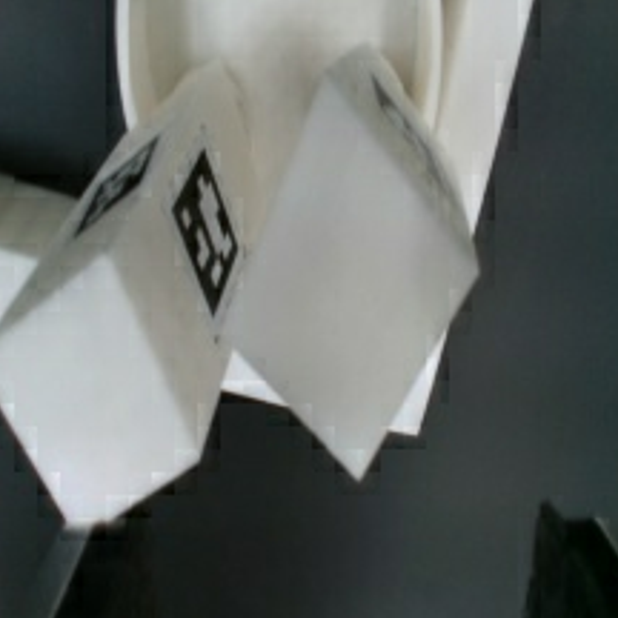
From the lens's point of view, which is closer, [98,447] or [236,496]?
[98,447]

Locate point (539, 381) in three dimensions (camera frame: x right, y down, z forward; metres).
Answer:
(0.113, 0.020, 0.221)

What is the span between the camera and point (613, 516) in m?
0.253

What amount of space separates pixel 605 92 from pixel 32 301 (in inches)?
7.85

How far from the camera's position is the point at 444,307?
0.277 feet

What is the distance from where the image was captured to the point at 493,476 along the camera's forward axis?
24.0 centimetres

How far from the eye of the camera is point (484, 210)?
0.192 meters

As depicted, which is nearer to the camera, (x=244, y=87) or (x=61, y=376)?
(x=61, y=376)

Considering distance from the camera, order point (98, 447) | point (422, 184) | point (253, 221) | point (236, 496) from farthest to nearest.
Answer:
point (236, 496) > point (253, 221) > point (98, 447) > point (422, 184)

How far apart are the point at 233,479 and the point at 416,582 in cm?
11.3

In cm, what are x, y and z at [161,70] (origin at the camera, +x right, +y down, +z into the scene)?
(-5.0, -4.6, 15.6)

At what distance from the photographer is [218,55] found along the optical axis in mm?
159

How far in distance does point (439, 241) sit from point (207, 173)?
7.0 cm

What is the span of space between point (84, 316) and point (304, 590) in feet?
0.644

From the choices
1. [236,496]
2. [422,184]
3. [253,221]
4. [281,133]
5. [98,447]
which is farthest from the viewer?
[236,496]

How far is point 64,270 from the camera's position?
99 mm

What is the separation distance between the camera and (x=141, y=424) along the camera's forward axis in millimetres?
103

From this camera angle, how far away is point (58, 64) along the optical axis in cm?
16.9

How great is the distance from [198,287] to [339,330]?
46 mm

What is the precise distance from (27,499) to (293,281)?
0.214m

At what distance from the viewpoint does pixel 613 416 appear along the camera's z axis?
23.0 cm

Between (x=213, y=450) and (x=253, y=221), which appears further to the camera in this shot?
(x=213, y=450)

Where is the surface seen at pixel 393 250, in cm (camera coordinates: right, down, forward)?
(1.5, -0.6, 8.1)
